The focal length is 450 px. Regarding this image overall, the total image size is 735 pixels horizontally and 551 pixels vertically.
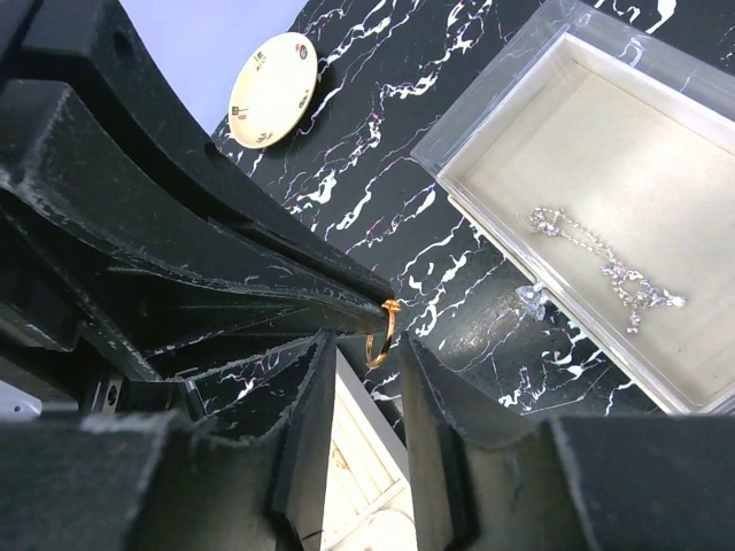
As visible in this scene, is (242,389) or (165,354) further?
(242,389)

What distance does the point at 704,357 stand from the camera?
25.2 cm

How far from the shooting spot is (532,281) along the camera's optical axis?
0.33 metres

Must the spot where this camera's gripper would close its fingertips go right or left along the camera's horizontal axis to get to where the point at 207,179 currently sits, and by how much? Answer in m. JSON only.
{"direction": "left", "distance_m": 0.040}

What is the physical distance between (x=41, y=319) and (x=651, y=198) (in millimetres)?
315

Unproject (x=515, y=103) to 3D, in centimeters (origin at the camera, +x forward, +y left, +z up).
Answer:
(32.7, -10.5, 12.9)

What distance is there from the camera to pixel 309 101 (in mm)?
538

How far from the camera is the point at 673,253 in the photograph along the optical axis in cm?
27.0

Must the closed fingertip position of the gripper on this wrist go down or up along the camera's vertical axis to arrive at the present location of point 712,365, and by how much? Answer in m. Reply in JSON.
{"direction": "down", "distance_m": 0.029}

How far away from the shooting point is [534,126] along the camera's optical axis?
0.33m

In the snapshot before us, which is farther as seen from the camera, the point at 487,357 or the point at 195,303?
the point at 487,357

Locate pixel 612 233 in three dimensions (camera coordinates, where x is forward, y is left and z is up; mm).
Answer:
(291, -157, 30)

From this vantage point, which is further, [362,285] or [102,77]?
[362,285]

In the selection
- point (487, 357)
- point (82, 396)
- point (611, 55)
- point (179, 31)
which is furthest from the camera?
point (179, 31)

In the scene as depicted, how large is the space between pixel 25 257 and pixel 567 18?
0.32 metres

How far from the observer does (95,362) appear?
0.421 ft

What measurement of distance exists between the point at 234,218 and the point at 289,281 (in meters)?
0.02

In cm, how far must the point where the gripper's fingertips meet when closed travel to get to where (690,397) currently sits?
21.1

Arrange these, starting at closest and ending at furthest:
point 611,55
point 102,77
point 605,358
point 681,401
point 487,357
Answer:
point 102,77, point 681,401, point 611,55, point 605,358, point 487,357

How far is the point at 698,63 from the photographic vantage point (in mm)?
227

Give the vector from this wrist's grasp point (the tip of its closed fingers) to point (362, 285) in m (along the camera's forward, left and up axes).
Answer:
(0.002, 0.001, 0.018)

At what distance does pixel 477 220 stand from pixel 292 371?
276mm

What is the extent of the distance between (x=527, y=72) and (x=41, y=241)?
12.48 inches

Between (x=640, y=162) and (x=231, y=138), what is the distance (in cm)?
50.6

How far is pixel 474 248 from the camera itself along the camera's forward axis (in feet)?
1.27

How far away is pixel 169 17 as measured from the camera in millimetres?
539

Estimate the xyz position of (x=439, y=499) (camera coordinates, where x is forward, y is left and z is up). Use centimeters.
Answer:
(6.4, -1.0, -3.1)
